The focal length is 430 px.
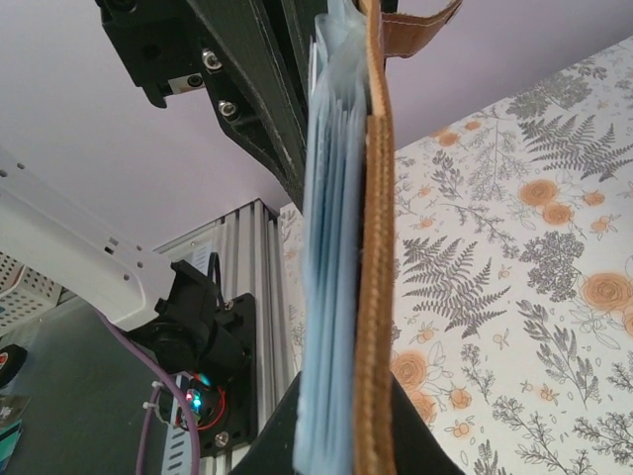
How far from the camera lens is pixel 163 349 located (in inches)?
16.16

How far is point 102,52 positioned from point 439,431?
595 millimetres

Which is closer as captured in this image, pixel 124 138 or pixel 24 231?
pixel 24 231

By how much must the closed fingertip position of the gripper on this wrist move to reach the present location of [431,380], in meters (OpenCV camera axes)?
(0.100, 0.098, 0.292)

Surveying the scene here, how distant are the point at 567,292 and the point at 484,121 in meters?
0.307

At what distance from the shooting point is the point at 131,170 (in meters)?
0.682

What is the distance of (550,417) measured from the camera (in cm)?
32.0

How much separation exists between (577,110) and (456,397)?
401 mm

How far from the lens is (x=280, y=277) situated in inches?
23.04

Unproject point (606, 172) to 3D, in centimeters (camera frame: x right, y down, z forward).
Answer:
(31.6, -7.0, 44.0)

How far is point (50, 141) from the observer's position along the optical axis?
63.8cm

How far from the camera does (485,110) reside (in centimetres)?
61.0

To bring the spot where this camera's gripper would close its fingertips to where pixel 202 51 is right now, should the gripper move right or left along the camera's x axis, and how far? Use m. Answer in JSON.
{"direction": "left", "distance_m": 0.043}

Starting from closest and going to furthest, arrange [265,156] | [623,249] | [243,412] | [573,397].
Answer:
[265,156] < [573,397] < [623,249] < [243,412]

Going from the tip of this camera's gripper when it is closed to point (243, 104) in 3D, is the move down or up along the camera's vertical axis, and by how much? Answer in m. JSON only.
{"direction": "up", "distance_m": 0.080}

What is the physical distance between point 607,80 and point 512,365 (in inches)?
16.40

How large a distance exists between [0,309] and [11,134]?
0.355 meters

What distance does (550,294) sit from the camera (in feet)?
1.258

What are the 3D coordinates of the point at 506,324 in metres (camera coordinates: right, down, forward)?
(0.179, 0.081, 0.386)

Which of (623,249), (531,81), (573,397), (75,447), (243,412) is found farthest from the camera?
(531,81)

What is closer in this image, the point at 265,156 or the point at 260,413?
the point at 265,156

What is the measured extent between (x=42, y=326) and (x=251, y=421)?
21.92 inches

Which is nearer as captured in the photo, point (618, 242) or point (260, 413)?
point (618, 242)

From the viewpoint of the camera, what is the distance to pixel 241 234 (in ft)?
2.273

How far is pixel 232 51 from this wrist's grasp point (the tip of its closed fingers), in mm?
89

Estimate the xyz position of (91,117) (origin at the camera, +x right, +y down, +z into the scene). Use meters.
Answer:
(-0.318, -0.170, 0.620)

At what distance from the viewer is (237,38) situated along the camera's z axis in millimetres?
111
